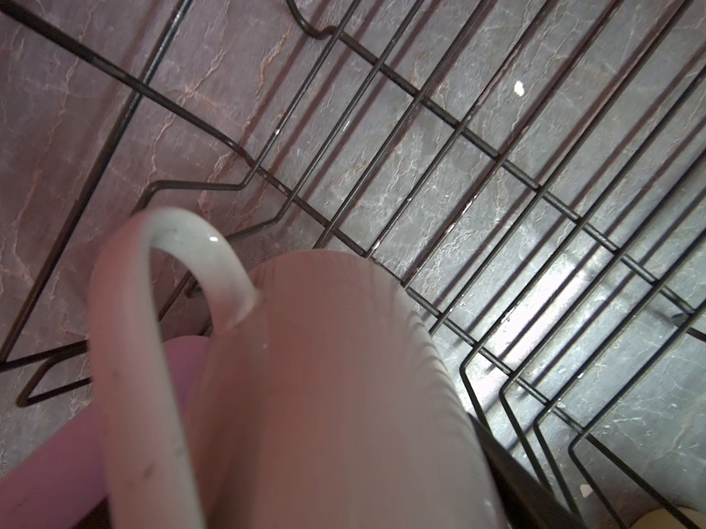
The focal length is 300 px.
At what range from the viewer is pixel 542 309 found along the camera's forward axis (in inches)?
7.65

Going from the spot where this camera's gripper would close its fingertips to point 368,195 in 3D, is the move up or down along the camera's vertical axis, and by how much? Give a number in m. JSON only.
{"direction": "up", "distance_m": 0.088}

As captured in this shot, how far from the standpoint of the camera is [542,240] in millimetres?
188

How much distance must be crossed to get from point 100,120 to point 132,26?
56 mm

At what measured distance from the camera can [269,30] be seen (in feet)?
0.548

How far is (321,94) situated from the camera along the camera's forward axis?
0.565 ft

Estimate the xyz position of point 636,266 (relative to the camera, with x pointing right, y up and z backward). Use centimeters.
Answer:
(16.6, -0.1, -19.3)

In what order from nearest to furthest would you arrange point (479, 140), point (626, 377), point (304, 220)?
1. point (479, 140)
2. point (304, 220)
3. point (626, 377)

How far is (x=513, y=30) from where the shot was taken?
17.2cm

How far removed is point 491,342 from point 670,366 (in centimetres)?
10.7

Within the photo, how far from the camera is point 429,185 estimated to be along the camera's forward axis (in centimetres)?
18.1

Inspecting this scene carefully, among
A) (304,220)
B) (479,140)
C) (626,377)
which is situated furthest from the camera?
(626,377)

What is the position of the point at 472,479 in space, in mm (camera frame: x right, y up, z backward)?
(23, -40, -62)

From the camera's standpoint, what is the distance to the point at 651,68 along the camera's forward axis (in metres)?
0.177

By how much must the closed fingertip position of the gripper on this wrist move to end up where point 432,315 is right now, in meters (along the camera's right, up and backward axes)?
(0.058, 0.020, -0.097)

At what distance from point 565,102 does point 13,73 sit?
13.16 inches

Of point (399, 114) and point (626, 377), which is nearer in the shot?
point (399, 114)

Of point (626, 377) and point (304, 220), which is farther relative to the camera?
point (626, 377)

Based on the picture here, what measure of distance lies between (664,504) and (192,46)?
0.400 metres

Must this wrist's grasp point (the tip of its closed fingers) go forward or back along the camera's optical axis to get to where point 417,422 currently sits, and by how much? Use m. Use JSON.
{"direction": "back", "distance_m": 0.030}

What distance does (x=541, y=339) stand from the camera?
0.647 ft

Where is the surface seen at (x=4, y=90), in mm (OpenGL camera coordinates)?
(-224, 105, -168)

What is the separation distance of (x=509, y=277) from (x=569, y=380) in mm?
72

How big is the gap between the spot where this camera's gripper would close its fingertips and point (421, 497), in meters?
0.046

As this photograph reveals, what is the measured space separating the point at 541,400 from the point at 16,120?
36.2 cm

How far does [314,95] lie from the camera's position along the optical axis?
172mm
